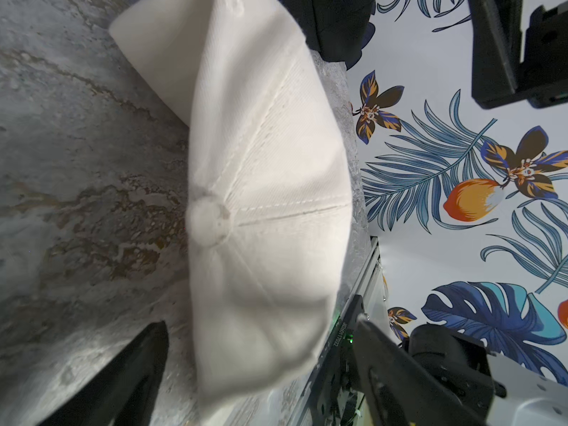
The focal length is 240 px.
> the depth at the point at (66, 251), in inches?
3.7 inches
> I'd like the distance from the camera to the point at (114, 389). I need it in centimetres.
6.3 centimetres
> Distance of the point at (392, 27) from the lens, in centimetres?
48.1 centimetres
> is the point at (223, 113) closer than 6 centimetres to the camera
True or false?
false
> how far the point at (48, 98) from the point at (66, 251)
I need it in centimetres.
6.1 centimetres
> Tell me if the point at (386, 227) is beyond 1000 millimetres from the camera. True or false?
false
